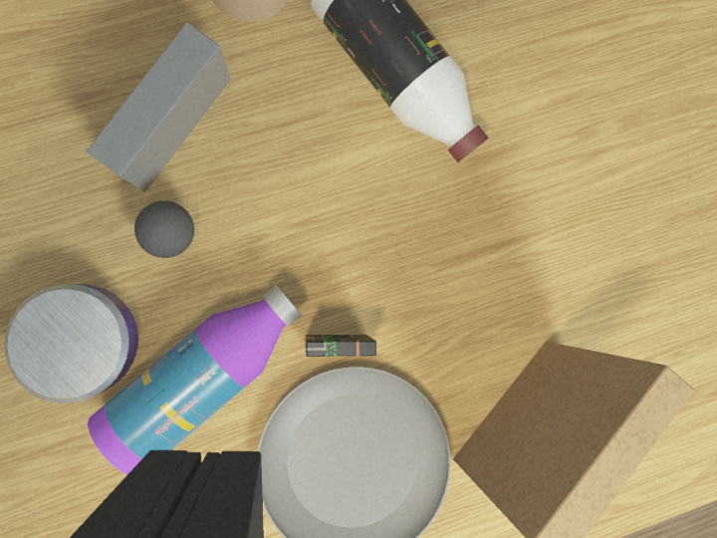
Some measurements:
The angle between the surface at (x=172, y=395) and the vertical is 86°.
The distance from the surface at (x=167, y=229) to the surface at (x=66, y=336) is 104 millimeters.
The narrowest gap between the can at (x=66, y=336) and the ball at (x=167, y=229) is 42 millimeters.
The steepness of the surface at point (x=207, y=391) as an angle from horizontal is 25°.
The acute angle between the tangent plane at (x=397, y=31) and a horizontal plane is 1°.
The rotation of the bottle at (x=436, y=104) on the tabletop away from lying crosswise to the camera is 51°.
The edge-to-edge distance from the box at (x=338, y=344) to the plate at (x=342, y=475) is 14 millimeters.
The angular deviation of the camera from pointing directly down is 6°.
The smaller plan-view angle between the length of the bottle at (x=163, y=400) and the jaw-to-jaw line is 41°.
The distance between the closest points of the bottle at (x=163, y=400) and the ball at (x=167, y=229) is 52 millimeters.
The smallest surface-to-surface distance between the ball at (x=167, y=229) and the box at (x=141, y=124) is 15 millimeters.
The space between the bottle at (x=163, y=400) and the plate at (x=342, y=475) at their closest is 28 millimeters.
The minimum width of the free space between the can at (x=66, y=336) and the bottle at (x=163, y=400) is 8 millimeters.
